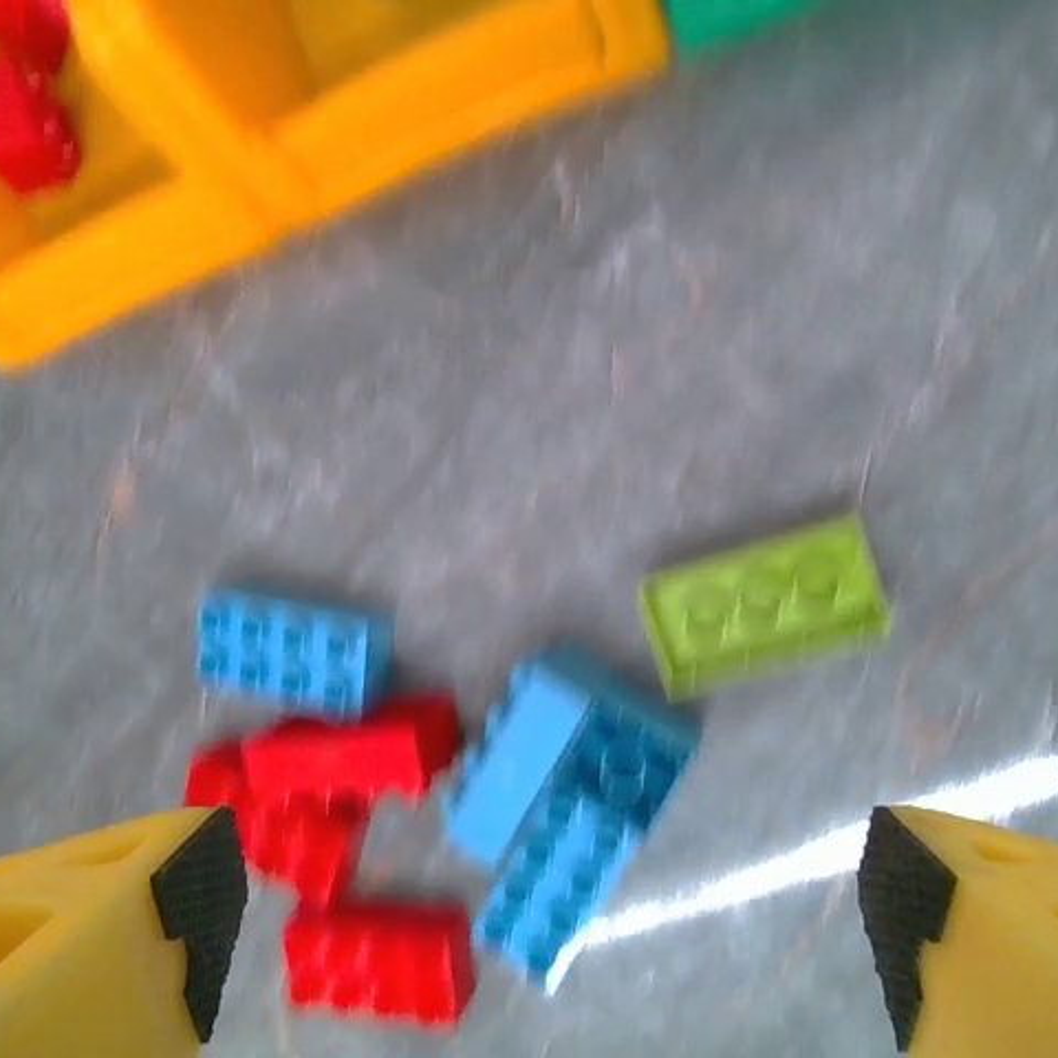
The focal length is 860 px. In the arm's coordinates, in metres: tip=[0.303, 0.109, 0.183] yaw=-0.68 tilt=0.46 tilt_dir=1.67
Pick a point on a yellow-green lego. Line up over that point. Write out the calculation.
Yellow-green lego: at (765, 605)
Going straight down, the gripper lands at: (733, 575)
Error right in the picture ≈ 0.009 m
Error up in the picture ≈ -0.008 m
Picture right, in the arm's axes = (cos(yaw), sin(yaw)) = (cos(-0.68), sin(-0.68)) = (0.778, -0.629)
Picture up, in the arm's axes = (-sin(yaw), cos(yaw)) = (0.629, 0.778)
Move = error right × picture right + error up × picture up = 0.009 × (0.778, -0.629) + (-0.008) × (0.629, 0.778) = (0.002, -0.012) m
New position = tip + move = (0.303, 0.109) + (0.002, -0.012) = (0.305, 0.097) m
Distance to move = √(0.002² + (-0.012)²) = 0.012 m
Lined up before moving (within 0.02 m)? 0.012 < 0.02, so yes
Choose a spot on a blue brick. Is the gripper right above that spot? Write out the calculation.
Blue brick: at (574, 849)
Going straight down, the gripper lands at: (733, 575)
Error right in the picture ≈ -0.043 m
Error up in the picture ≈ -0.085 m
Picture right, in the arm's axes = (cos(yaw), sin(yaw)) = (cos(-0.68), sin(-0.68)) = (0.778, -0.629)
Picture up, in the arm's axes = (-sin(yaw), cos(yaw)) = (0.629, 0.778)
Move = error right × picture right + error up × picture up = -0.043 × (0.778, -0.629) + (-0.085) × (0.629, 0.778) = (-0.087, -0.039) m
New position = tip + move = (0.303, 0.109) + (-0.087, -0.039) = (0.216, 0.070) m
Distance to move = √((-0.087)² + (-0.039)²) = 0.095 m
Lined up (within 0.02 m)? 0.095 ≥ 0.02, so no
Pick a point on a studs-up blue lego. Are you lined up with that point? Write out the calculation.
Studs-up blue lego: at (314, 660)
Going straight down, the gripper lands at: (733, 575)
Error right in the picture ≈ -0.132 m
Error up in the picture ≈ -0.034 m
Picture right, in the arm's axes = (cos(yaw), sin(yaw)) = (cos(-0.68), sin(-0.68)) = (0.778, -0.629)
Picture up, in the arm's axes = (-sin(yaw), cos(yaw)) = (0.629, 0.778)
Move = error right × picture right + error up × picture up = -0.132 × (0.778, -0.629) + (-0.034) × (0.629, 0.778) = (-0.124, 0.057) m
New position = tip + move = (0.303, 0.109) + (-0.124, 0.057) = (0.179, 0.166) m
Distance to move = √((-0.124)² + 0.057²) = 0.136 m
Lined up (within 0.02 m)? 0.136 ≥ 0.02, so no
